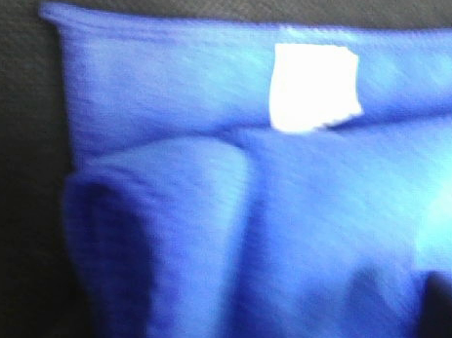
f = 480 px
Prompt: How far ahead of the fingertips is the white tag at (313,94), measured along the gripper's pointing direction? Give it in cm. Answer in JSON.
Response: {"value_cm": 3.7}

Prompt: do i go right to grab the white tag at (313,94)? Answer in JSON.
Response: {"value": true}

